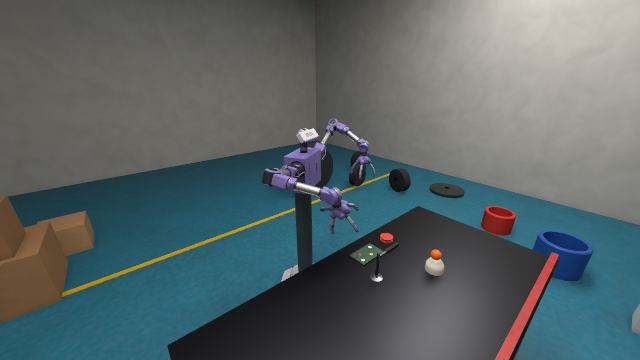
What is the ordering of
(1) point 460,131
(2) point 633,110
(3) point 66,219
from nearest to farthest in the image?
(3) point 66,219
(2) point 633,110
(1) point 460,131

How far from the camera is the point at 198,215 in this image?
12.905ft

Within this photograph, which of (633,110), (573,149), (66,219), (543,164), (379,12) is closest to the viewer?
(66,219)

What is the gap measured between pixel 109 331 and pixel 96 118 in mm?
4848

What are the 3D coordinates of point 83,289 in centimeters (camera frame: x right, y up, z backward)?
(-240.7, -111.4, -252.3)

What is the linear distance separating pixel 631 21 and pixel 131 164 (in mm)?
8936

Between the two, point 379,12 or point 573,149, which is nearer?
point 573,149

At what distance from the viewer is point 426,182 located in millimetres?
5178

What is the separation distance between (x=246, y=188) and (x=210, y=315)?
2.929 meters

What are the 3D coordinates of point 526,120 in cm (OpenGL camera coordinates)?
(359.3, 103.5, -431.3)

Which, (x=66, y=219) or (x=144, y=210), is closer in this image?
(x=66, y=219)

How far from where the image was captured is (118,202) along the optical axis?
437.8 centimetres

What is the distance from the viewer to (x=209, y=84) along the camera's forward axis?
626.7 centimetres

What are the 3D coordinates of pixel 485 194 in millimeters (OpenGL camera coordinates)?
(3080, -270, -4613)

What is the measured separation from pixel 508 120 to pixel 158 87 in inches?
285.32

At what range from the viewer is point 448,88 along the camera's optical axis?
5.161m

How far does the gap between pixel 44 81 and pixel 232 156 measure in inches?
148.40

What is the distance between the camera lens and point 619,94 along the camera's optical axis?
3.469 m

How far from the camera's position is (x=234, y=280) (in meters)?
2.635

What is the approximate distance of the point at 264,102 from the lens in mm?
7334

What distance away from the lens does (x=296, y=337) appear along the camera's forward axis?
1.101 meters

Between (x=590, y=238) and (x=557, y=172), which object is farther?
(x=557, y=172)

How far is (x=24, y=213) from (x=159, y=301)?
369.2cm
